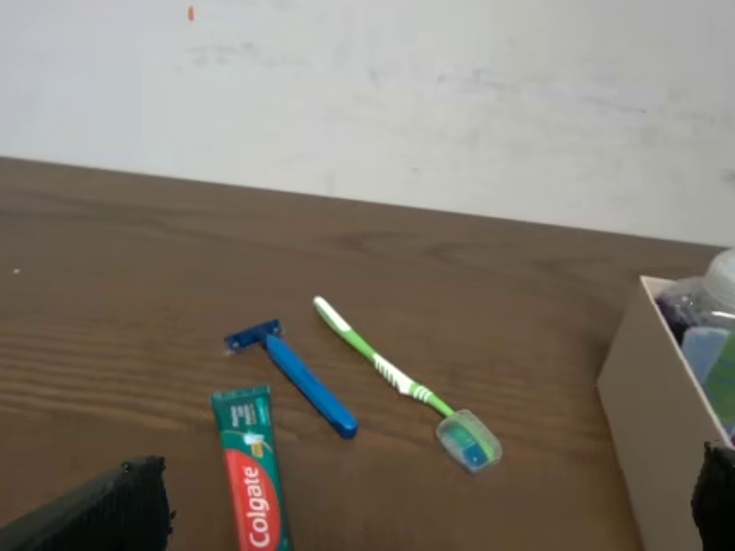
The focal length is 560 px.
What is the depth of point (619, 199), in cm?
62.5
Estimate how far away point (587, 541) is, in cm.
28.8
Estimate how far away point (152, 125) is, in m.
0.571
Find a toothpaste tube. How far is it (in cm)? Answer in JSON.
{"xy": [240, 406], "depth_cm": 31.9}
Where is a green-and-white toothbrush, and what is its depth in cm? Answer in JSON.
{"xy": [464, 435], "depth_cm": 32.0}
